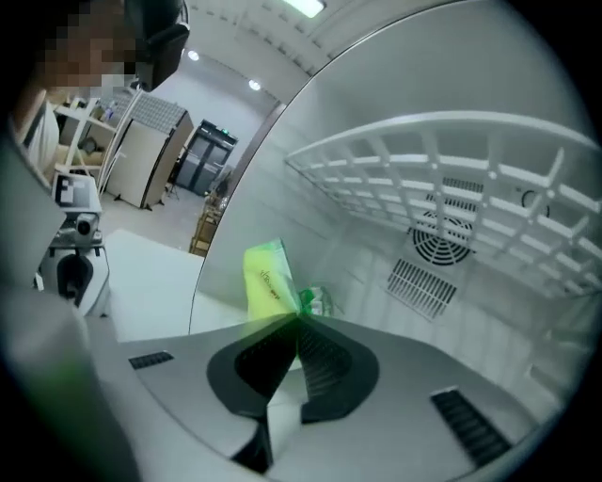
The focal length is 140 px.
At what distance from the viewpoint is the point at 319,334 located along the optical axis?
7.7 cm

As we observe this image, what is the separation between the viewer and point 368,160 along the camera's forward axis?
12.6 cm

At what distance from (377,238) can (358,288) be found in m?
0.088

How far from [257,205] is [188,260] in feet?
0.863

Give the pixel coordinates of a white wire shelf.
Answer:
(443, 161)

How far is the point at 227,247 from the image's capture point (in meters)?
0.232

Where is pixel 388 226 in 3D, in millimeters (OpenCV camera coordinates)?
(146, -22, 212)

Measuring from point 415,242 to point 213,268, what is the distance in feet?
1.078

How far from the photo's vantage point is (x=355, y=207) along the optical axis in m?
0.260

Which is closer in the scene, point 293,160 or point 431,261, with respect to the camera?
point 431,261

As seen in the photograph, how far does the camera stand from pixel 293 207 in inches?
10.29

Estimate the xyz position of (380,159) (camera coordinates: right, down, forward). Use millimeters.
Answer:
(75, -74, 112)

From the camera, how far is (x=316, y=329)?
80 millimetres

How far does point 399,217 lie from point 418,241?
0.046 m

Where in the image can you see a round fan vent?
(442, 249)

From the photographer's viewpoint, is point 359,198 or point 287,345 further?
point 359,198

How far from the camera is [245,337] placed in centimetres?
6.6

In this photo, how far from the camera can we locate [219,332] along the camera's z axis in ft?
0.223

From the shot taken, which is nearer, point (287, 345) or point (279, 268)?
point (287, 345)
